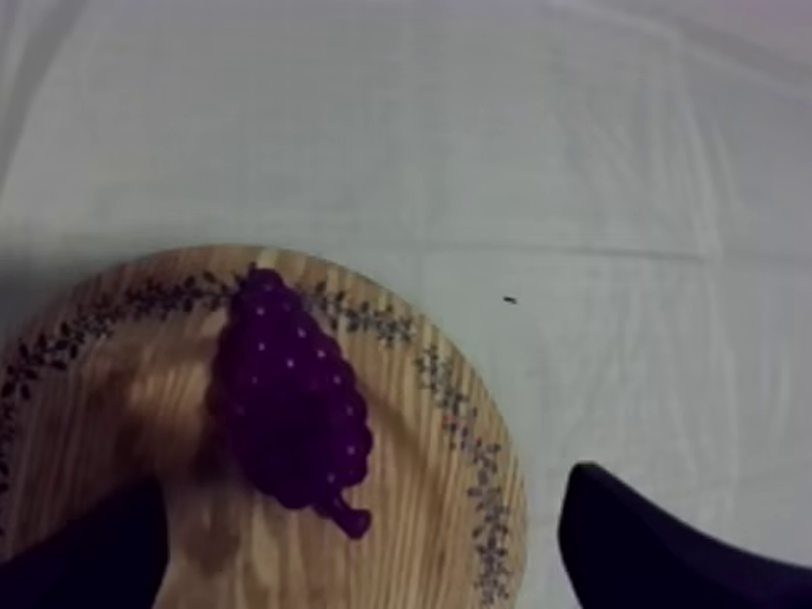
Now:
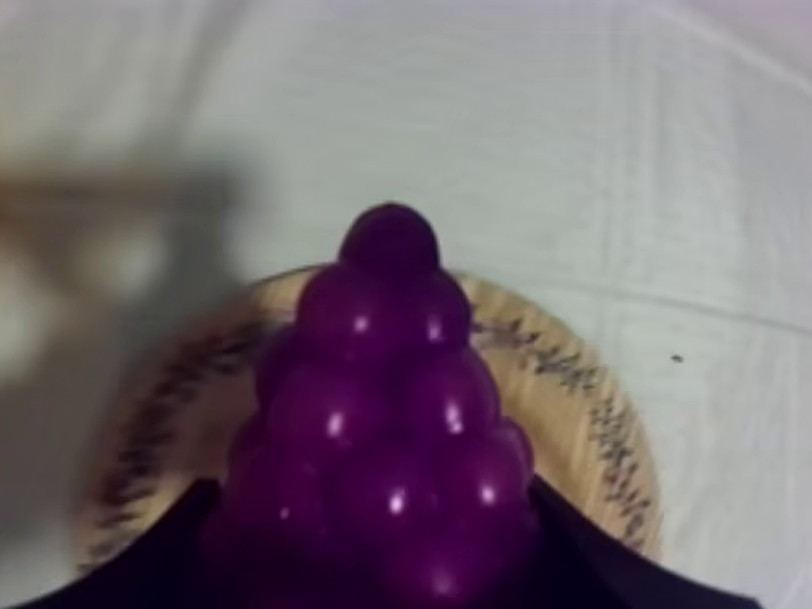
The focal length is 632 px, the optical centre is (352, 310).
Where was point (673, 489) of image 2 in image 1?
[529, 431]
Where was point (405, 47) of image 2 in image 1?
[197, 54]
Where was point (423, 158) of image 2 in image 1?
[218, 150]
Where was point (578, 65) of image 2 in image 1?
[369, 39]
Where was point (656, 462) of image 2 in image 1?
[499, 404]
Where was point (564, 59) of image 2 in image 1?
[354, 35]
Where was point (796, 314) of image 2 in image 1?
[645, 240]
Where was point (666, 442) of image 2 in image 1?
[512, 384]
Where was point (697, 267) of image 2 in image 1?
[518, 207]
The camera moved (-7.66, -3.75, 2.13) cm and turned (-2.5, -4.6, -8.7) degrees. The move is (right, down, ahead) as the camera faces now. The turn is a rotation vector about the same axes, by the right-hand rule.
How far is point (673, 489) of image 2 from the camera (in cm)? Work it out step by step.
Same point in image 1: (529, 431)
Lens distortion: too large to triangulate
Estimated depth ≈ 36.0 cm
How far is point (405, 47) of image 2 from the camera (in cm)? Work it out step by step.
Same point in image 1: (197, 54)
Lens distortion: too large to triangulate
Estimated depth ≈ 36.1 cm
